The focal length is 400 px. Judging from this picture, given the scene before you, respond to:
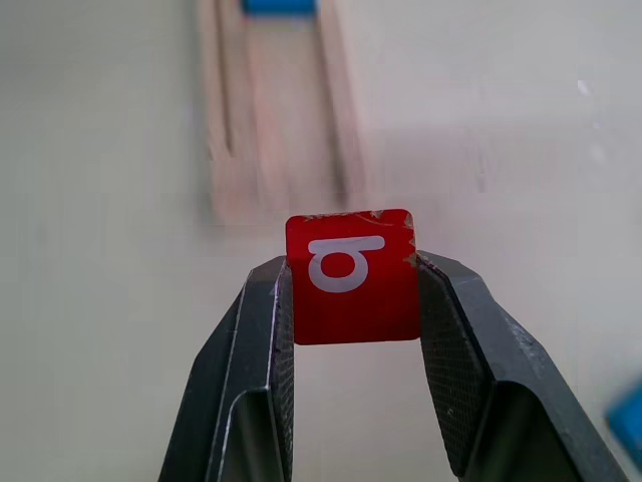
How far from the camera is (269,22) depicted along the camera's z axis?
0.553 ft

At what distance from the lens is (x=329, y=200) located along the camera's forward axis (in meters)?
0.154

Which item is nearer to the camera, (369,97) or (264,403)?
(264,403)

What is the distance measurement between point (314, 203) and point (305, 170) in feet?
0.046

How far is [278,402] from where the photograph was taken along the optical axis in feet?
0.201

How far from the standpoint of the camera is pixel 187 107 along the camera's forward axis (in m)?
0.159

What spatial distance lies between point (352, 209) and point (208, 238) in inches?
2.21

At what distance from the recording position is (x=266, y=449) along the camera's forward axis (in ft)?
0.206

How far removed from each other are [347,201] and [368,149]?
0.082ft

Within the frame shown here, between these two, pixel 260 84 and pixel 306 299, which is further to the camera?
pixel 260 84

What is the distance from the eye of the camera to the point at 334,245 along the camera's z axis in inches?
3.87

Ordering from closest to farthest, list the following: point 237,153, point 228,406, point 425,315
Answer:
point 228,406
point 425,315
point 237,153

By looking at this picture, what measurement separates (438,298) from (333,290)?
0.027 metres

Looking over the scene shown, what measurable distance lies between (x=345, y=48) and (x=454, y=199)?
0.265 ft

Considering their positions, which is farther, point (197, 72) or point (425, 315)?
point (197, 72)

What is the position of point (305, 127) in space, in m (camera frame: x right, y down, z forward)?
(-0.004, -0.046, 0.160)

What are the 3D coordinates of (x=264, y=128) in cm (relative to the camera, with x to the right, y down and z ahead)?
(-2.1, -4.5, 15.7)

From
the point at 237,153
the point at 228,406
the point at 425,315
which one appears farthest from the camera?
the point at 237,153

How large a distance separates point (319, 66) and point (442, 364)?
0.135m

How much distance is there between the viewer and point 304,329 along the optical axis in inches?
3.80

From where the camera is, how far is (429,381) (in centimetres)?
8.8

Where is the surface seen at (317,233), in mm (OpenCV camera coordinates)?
(0, -2, 100)

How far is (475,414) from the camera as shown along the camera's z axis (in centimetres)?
6.1
